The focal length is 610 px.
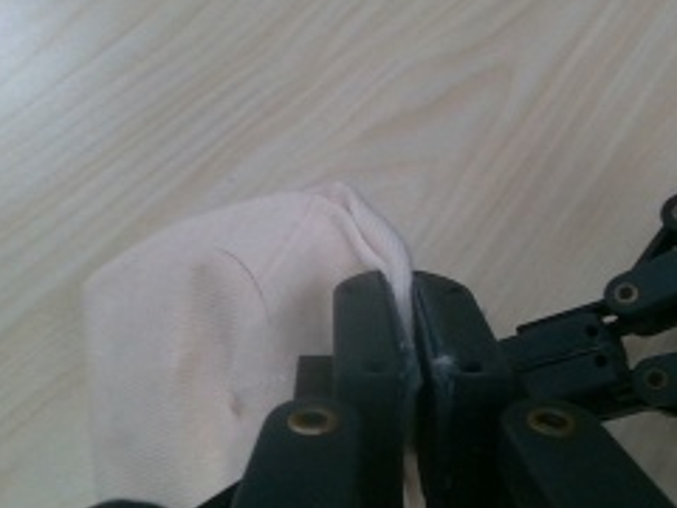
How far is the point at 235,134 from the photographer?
210mm

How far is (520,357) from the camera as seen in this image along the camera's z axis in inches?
5.29

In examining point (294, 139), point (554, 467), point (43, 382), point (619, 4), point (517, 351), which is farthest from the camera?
point (619, 4)

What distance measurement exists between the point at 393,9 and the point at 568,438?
213mm

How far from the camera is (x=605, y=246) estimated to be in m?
0.20

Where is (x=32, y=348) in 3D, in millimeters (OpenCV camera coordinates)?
(-86, 26, 169)

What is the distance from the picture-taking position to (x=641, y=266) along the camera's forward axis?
13.8 cm

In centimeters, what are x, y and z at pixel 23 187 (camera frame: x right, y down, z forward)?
(-10.0, -2.1, 19.4)

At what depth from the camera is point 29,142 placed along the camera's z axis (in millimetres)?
202

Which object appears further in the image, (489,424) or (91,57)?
(91,57)

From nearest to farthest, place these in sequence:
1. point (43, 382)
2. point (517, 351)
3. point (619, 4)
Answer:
point (517, 351)
point (43, 382)
point (619, 4)

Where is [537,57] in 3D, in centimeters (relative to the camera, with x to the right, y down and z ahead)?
(7.7, -7.5, 23.8)

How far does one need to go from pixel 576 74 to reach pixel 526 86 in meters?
0.02

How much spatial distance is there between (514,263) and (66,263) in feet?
0.45

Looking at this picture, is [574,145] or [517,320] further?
[574,145]

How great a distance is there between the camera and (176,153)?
204 mm

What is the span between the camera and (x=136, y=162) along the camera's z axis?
0.20m

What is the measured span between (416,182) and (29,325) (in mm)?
127

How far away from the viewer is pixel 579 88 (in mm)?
232

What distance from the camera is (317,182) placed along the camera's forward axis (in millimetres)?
202

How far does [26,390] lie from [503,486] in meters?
0.14

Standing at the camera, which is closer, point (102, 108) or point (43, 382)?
point (43, 382)

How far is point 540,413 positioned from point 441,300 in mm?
28
